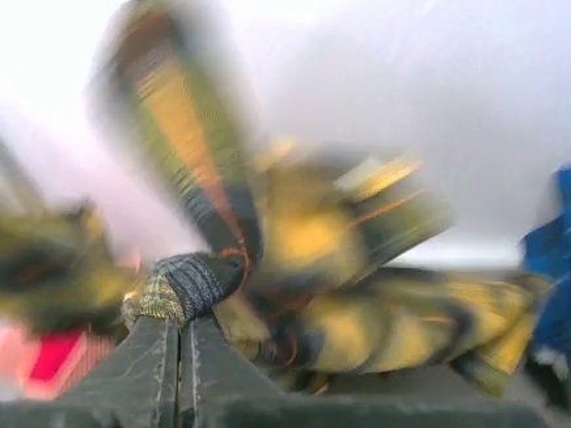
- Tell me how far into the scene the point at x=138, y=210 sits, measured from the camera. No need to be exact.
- The camera is 1.01 m from the point at x=138, y=210.
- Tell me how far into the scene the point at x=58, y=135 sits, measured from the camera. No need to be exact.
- The camera is 0.92 m from the point at x=58, y=135.
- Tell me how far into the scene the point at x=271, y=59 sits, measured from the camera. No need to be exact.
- The camera is 0.73 m from the point at x=271, y=59.
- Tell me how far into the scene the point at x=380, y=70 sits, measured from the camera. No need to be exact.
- The camera is 0.70 m from the point at x=380, y=70.
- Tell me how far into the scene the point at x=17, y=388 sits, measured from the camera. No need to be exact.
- The camera is 0.92 m from the point at x=17, y=388.
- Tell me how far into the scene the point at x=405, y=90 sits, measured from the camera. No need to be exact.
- The camera is 0.72 m from the point at x=405, y=90.
